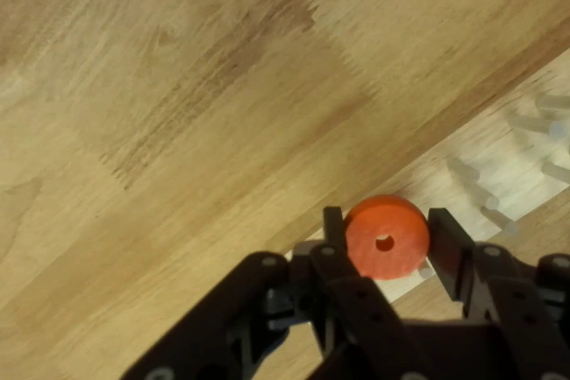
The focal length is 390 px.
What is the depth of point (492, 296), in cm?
9.6
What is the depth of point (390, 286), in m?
0.202
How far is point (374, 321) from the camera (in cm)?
8.7
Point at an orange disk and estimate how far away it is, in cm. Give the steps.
Location: (387, 227)
Edge pixels: (386, 194), (389, 280)
Apparent size = √((389 - 386)² + (280 - 194)²) = 86 px
Actual size ≈ 3.5 cm
Depth = focal length · actual size / apparent size = 390 · 3.5 / 86 = 15.9 cm
